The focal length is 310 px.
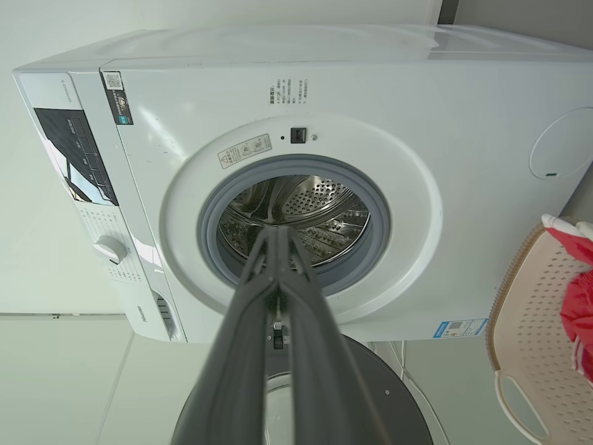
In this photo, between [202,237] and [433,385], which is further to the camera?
[433,385]

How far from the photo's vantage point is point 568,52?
17.09 inches

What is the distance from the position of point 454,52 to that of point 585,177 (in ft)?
1.089

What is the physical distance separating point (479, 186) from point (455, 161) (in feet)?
0.228

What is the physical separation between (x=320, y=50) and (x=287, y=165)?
6.24 inches

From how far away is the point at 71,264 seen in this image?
47.23 inches

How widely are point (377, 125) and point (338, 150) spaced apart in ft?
0.217

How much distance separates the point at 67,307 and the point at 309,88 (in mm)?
1586

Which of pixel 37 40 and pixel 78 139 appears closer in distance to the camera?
pixel 78 139

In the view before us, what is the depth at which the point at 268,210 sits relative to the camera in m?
0.915

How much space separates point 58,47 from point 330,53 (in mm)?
839

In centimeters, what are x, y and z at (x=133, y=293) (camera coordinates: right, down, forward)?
(-33.8, 14.7, 60.7)

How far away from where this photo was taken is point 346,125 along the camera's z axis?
42.8cm

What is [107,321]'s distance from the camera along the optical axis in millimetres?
1271

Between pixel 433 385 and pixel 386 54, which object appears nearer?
pixel 386 54

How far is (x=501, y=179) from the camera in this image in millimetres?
486

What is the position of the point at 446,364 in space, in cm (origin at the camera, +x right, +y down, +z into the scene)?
(47.1, 44.6, 98.6)

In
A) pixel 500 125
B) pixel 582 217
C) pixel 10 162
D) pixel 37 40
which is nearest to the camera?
pixel 500 125

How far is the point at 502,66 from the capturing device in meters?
0.384

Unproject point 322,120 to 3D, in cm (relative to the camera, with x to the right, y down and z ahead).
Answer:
(3.4, -14.0, 42.3)

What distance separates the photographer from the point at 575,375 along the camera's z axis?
1.674ft

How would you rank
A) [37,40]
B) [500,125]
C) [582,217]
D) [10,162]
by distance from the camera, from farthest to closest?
1. [10,162]
2. [37,40]
3. [582,217]
4. [500,125]

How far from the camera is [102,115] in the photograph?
1.236 ft
